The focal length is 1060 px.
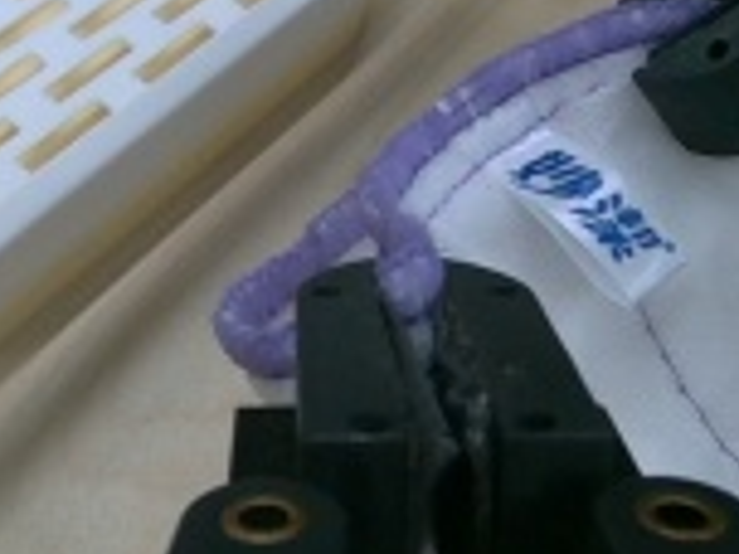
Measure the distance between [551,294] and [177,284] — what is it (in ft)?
0.301

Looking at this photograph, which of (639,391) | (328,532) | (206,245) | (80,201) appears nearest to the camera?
(328,532)

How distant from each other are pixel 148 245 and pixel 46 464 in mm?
48

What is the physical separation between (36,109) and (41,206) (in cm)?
3.5

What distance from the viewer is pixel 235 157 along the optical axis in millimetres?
216

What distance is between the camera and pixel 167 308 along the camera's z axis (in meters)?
0.193

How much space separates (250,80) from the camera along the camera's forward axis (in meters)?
0.209

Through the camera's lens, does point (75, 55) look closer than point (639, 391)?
No

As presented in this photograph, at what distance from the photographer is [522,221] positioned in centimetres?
12.8

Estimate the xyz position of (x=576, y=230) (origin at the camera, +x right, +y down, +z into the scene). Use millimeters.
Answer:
(24, -5, 124)

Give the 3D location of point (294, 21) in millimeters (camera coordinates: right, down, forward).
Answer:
(-15, -51, 211)

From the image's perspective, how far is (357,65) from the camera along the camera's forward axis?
0.238 m

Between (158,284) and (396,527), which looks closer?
(396,527)

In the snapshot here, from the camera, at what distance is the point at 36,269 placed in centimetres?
17.8

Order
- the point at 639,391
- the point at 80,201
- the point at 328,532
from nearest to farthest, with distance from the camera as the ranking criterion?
1. the point at 328,532
2. the point at 639,391
3. the point at 80,201

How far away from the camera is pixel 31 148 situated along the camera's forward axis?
193 millimetres

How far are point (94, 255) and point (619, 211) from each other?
10.3 cm

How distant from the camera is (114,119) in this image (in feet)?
0.610

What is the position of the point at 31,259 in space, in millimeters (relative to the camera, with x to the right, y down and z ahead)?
(-57, -3, 176)

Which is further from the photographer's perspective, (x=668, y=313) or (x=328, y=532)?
(x=668, y=313)

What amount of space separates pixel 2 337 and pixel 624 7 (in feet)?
0.378

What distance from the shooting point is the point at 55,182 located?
6.91 inches

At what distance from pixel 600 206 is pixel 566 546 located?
6.2 centimetres
